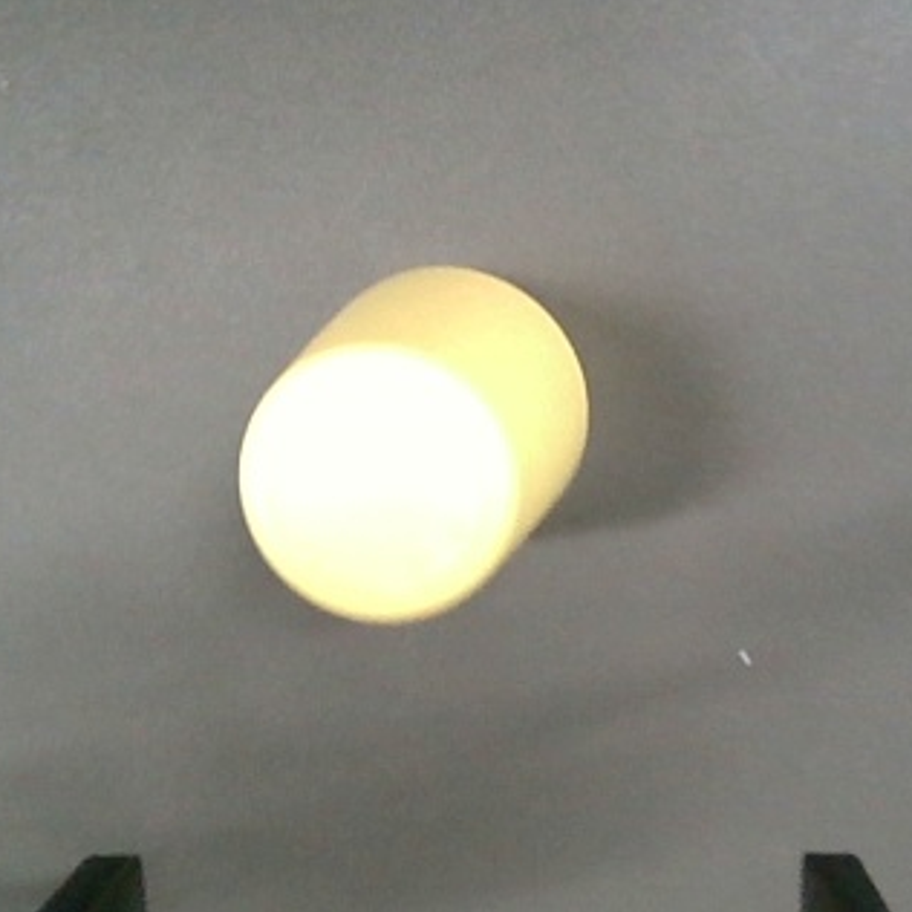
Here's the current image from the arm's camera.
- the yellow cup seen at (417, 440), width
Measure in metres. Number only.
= 0.057
